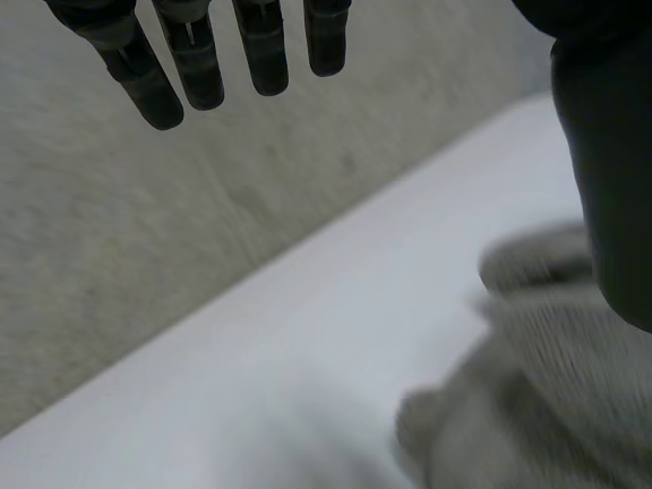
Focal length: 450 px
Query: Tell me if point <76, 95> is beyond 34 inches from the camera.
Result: no
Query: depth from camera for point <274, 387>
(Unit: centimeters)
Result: 39.5
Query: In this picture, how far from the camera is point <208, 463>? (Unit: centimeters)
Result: 34.9
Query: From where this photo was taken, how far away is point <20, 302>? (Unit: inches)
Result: 20.9
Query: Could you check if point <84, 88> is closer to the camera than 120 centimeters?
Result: yes
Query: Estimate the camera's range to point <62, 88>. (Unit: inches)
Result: 20.4
